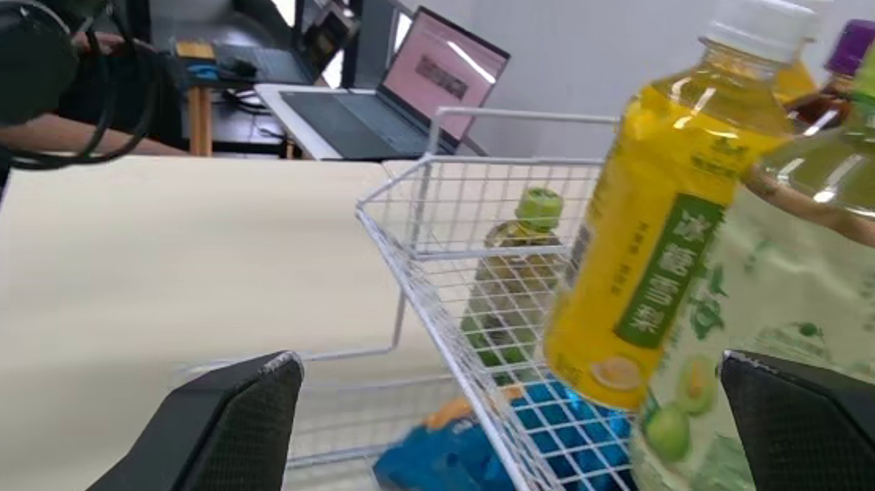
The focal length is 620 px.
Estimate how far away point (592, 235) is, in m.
0.226
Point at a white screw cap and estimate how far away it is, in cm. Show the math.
Location: (755, 24)
Endpoints: (715, 11), (804, 39)
Span in pixels = √((804 - 715)² + (39 - 11)²) = 93 px
Physical span ≈ 2.8 cm
Depth = focal length × physical span / span in pixels = 620 × 2.8 / 93 = 18.7 cm
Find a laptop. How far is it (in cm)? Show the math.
Location: (444, 65)
Endpoints: (325, 140), (486, 42)
Span in pixels = √((486 - 325)² + (140 - 42)²) = 188 px
Physical span ≈ 35.6 cm
Depth = focal length × physical span / span in pixels = 620 × 35.6 / 188 = 117.4 cm
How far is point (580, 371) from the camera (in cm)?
23.8
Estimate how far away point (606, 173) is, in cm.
22.0
